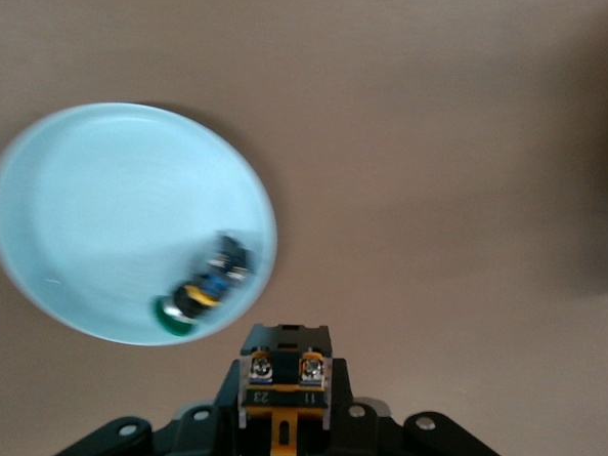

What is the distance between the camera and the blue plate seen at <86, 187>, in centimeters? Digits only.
29
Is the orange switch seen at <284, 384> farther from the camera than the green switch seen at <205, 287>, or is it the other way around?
green switch
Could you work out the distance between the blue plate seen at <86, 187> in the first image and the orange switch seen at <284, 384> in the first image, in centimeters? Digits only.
24
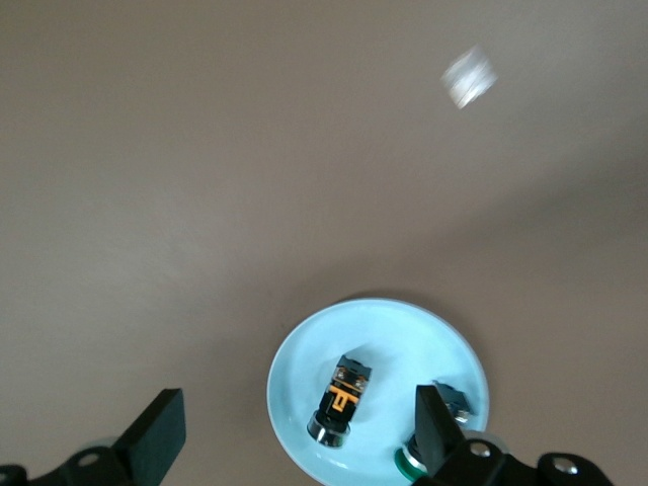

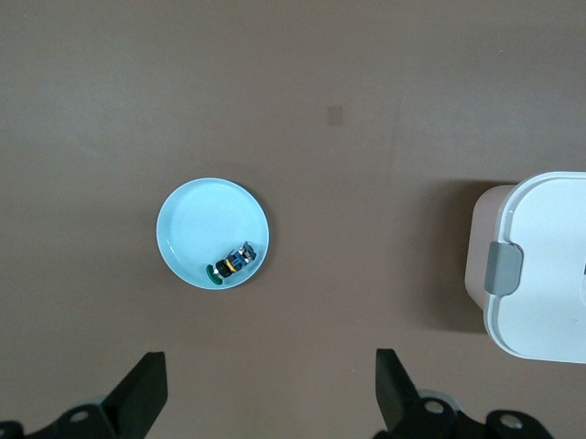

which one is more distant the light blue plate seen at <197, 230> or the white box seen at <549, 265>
light blue plate
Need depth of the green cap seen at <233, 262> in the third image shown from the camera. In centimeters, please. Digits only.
57
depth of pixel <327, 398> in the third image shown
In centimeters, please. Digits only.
64
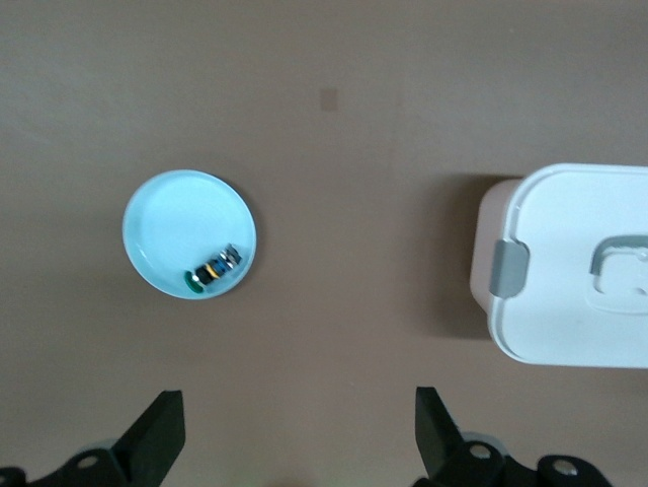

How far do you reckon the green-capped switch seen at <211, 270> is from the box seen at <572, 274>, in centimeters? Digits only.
46
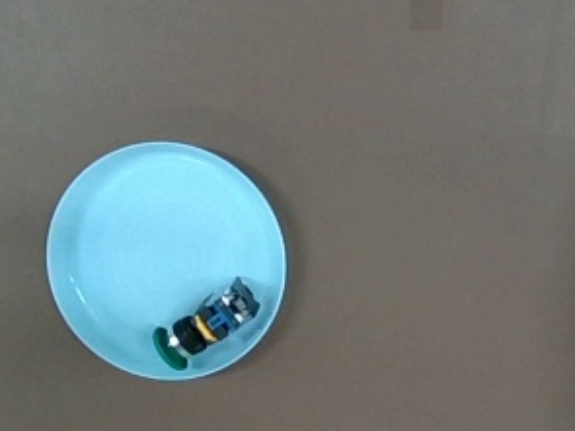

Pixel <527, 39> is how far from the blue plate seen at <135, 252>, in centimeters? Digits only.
34
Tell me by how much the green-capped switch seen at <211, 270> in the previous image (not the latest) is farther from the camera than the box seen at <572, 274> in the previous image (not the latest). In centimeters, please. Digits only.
11
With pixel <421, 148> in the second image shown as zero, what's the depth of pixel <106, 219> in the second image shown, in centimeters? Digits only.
5
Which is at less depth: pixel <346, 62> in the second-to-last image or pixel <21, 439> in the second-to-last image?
pixel <346, 62> in the second-to-last image
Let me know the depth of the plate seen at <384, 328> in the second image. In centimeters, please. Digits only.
34
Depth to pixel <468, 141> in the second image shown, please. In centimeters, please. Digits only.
31
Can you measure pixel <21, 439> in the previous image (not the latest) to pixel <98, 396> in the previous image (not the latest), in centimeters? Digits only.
15
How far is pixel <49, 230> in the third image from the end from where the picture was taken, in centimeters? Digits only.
62
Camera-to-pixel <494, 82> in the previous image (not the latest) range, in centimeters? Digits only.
55
